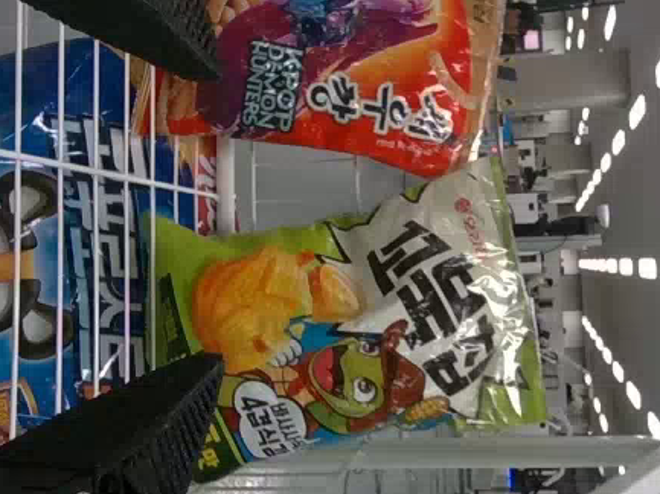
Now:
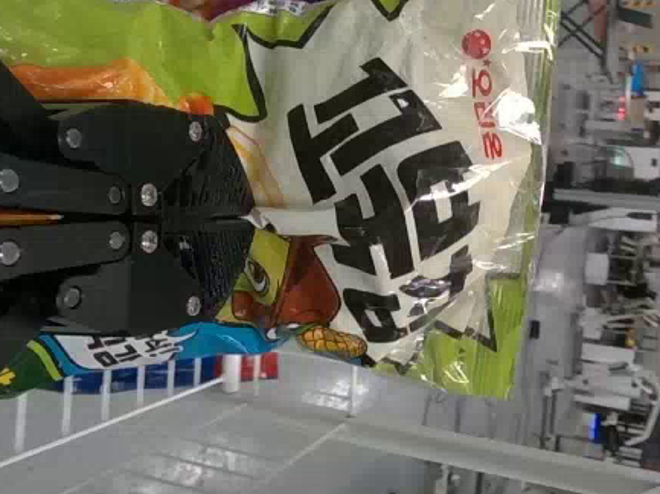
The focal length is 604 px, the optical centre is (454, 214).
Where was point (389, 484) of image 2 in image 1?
out of view
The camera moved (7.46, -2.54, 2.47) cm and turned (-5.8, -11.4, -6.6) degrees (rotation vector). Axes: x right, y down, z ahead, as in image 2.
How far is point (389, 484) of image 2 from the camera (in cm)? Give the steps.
Same point in image 1: out of view, so can't triangulate
Estimated depth ≈ 293.3 cm
